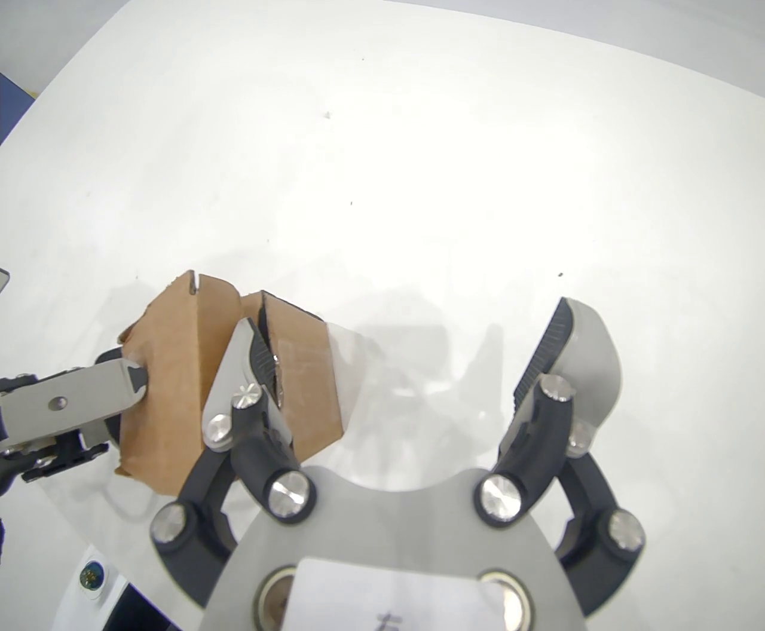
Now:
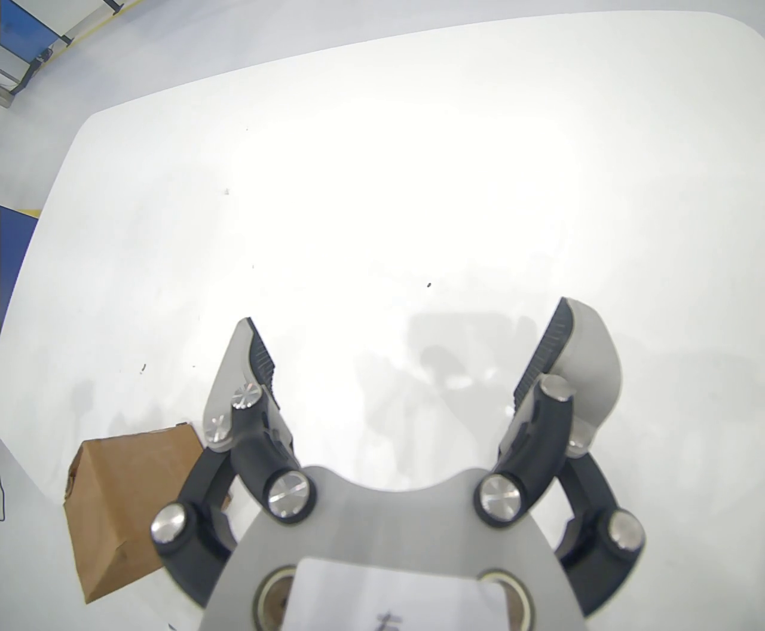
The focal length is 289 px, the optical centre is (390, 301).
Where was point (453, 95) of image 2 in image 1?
[607, 104]
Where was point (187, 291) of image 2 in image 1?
[257, 208]
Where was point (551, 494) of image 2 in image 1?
[656, 498]
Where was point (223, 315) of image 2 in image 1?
[303, 246]
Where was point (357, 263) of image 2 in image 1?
[486, 233]
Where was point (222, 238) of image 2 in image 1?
[314, 163]
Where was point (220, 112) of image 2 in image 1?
[331, 31]
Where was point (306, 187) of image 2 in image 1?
[433, 139]
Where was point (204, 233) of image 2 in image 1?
[291, 151]
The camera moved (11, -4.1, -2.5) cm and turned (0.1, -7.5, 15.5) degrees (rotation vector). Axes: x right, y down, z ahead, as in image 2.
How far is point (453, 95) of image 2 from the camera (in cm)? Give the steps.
Match in image 1: (607, 104)
Lens distortion: too large to triangulate
Depth by eye ≈ 24.0 cm
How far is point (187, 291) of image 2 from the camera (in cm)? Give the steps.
Match in image 1: (257, 208)
Lens distortion: too large to triangulate
Depth by eye ≈ 29.0 cm
